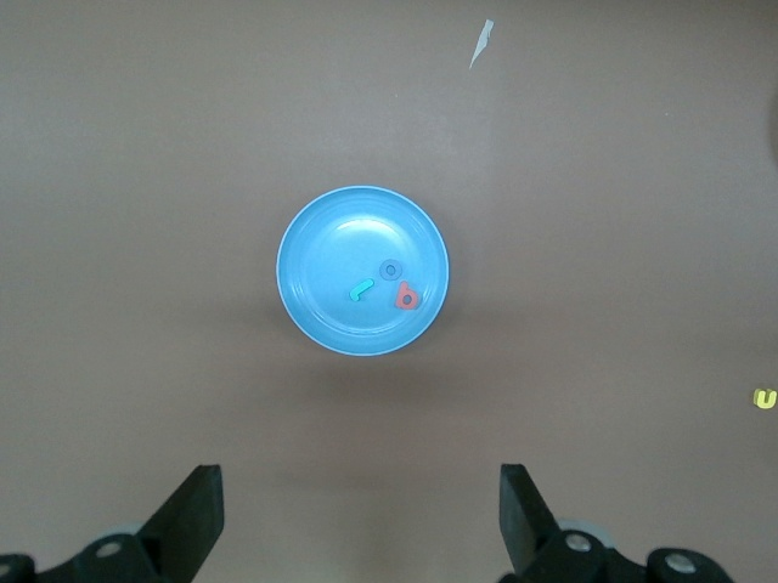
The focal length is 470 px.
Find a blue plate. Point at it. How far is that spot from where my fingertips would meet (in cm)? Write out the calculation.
Where the fingertips would meet: pixel (363, 474), depth: about 16.4 cm
Blue plate: pixel (362, 258), depth: about 55.7 cm
Forward = object depth - fingertip depth = 55.7 - 16.4 = 39.3 cm
Right of the fingertips: about -2.5 cm
Down from the fingertips: about -10.8 cm
Total distance = sqrt(forward^2 + right^2 + down^2) = sqrt(39.3^2 + (-2.5)^2 + (-10.8)^2) = 40.8 cm
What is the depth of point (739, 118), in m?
0.539
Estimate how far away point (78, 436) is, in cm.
59.9
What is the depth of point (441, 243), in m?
0.533
